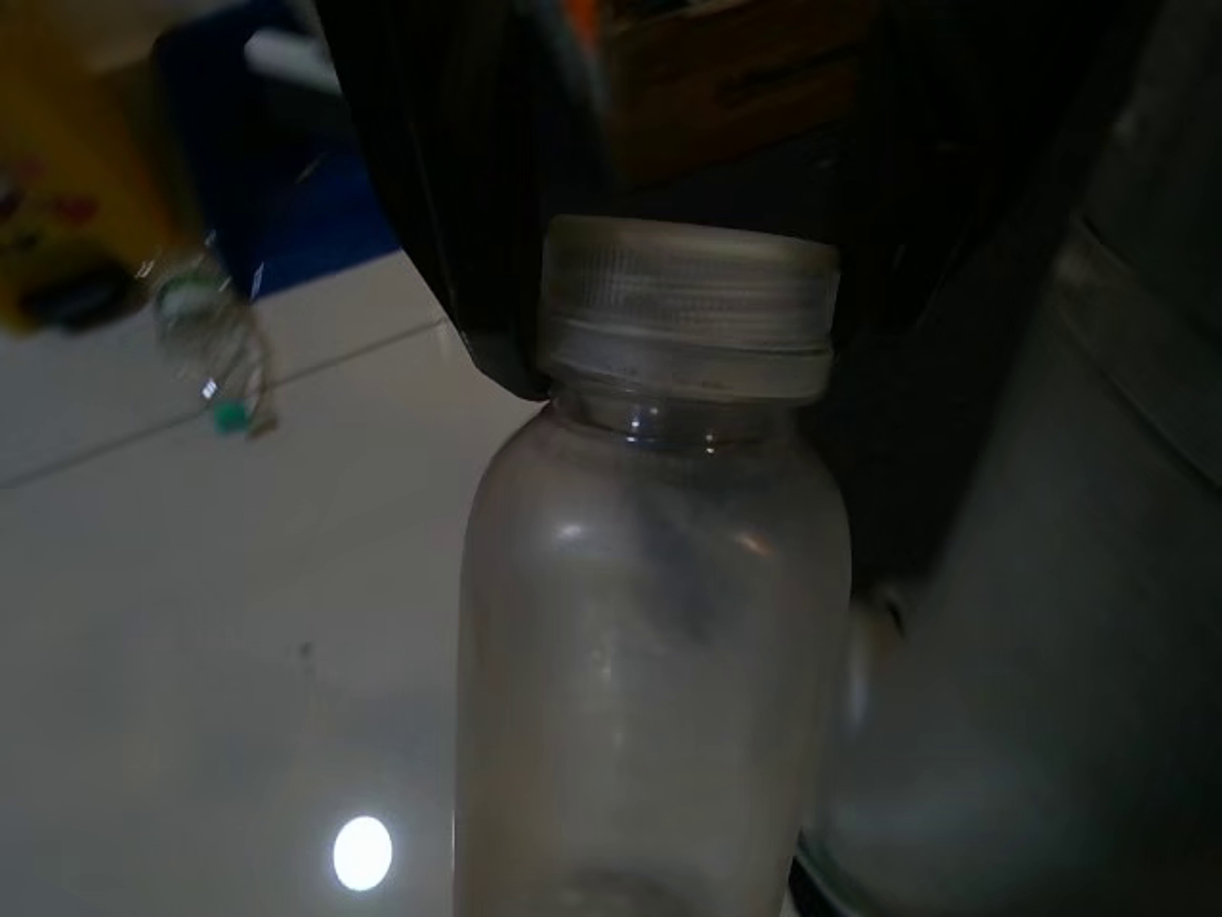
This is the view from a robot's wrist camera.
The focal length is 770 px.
d(the bottle at (x=694, y=381), the white cap at (x=701, y=314)): 0.3 inches
the white cap real width: 0.7 inches
the white cap actual length: 1.3 inches
